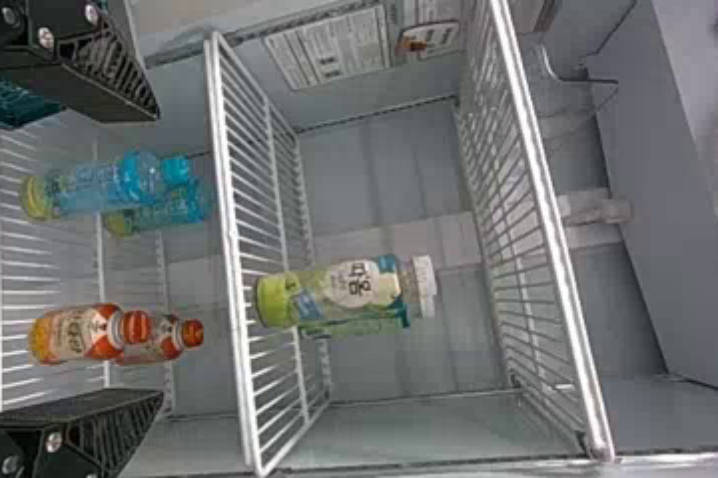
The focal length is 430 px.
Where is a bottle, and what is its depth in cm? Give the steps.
Position in the image: (126, 184)
Edges: (102, 166), (108, 210)
Span in the image = √((108 − 102)² + (210 − 166)²) = 44 px
Real span ≈ 5.1 cm
Distance from the camera = focal length × real span / span in the image = 430 × 5.1 / 44 = 49.8 cm
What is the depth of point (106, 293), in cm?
64.8
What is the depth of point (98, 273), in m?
0.633
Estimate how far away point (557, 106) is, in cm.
41.8
